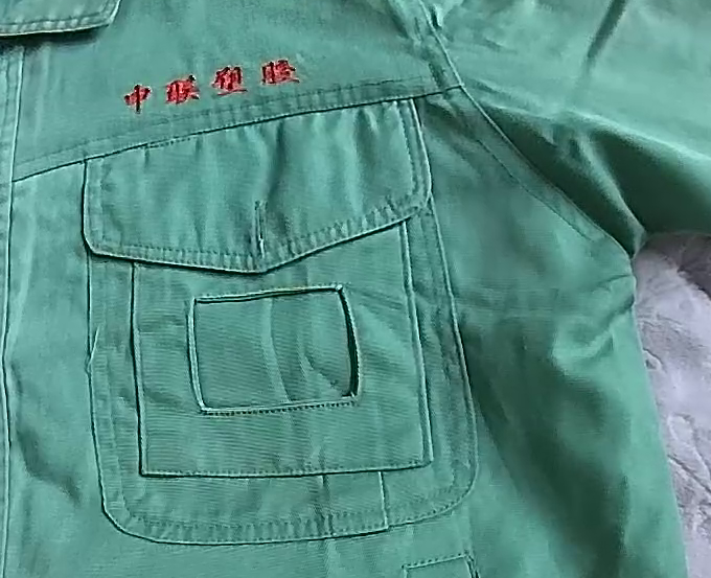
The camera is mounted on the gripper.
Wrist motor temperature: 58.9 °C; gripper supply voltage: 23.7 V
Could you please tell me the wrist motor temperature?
58.9 °C

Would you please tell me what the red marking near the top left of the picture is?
Embroidered Chinese characters

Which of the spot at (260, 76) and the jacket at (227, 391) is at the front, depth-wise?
jacket at (227, 391)

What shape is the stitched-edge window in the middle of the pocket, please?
Roughly rectangular

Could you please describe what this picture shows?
A close-up of a green work garment with a flapped chest pocket and red embroidered Chinese characters, lying on a pale, textured fabric.

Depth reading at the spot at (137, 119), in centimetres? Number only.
27.9

